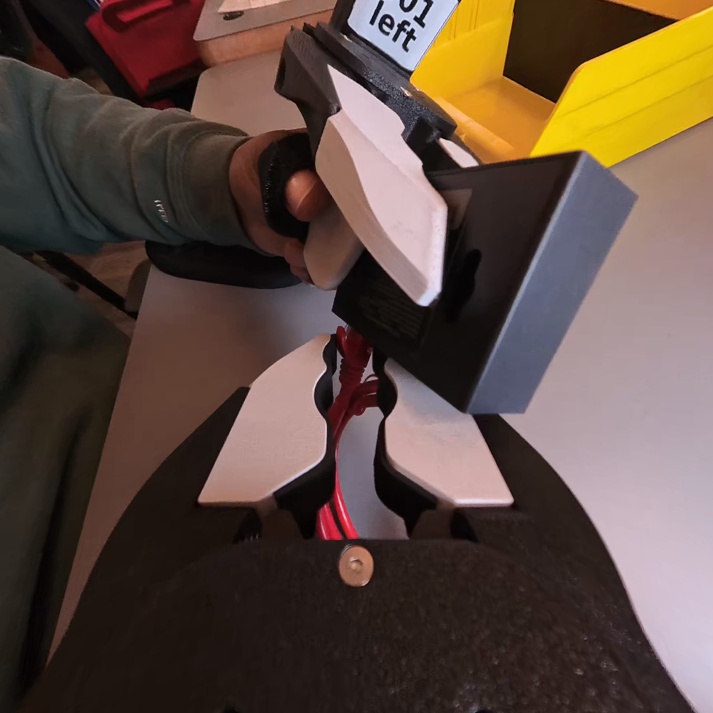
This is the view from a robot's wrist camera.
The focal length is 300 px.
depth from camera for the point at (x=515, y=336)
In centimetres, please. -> About 6.4 centimetres.
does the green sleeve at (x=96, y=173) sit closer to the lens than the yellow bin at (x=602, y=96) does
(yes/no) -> No
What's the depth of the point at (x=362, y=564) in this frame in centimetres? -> Roughly 5.1 centimetres.
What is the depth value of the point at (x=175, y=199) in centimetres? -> I'd say 22.2 centimetres.
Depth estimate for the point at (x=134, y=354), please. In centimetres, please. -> That's 24.8 centimetres.
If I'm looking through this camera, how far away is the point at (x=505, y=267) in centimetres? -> 6.2 centimetres or so.
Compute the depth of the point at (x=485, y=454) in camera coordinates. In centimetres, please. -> Roughly 7.3 centimetres from the viewpoint.
